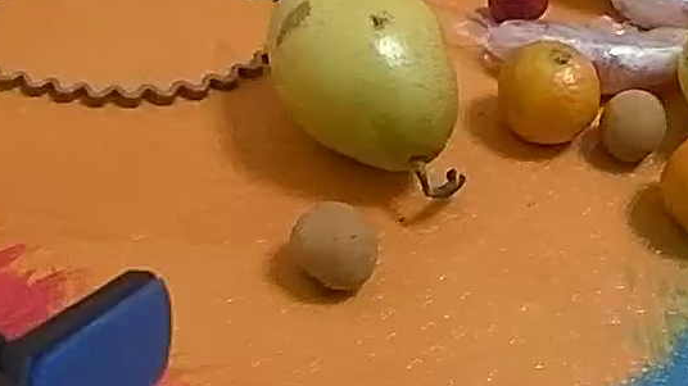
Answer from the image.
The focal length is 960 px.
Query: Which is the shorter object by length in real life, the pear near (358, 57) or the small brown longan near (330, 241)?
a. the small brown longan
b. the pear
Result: a
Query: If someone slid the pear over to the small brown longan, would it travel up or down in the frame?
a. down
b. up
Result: a
